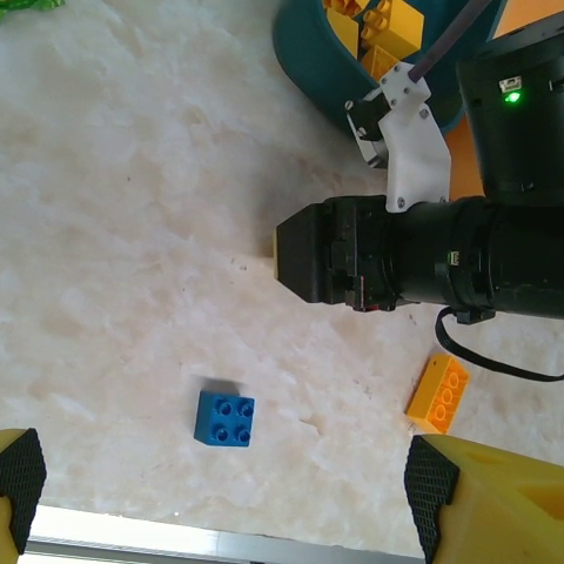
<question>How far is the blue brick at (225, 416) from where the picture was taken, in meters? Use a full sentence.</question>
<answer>In this image, the depth of the blue brick at (225, 416) is roughly 0.291 meters.</answer>
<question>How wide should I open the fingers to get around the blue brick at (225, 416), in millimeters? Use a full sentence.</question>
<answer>The real width of the blue brick at (225, 416) is roughly 37 millimeters.</answer>
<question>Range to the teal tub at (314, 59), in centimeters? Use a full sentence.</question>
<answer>The teal tub at (314, 59) sits 32.7 centimeters from the camera.</answer>
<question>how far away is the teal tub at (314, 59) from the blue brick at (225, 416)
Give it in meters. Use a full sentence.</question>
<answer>The distance of the blue brick at (225, 416) from the teal tub at (314, 59) is about 0.254 meters.</answer>
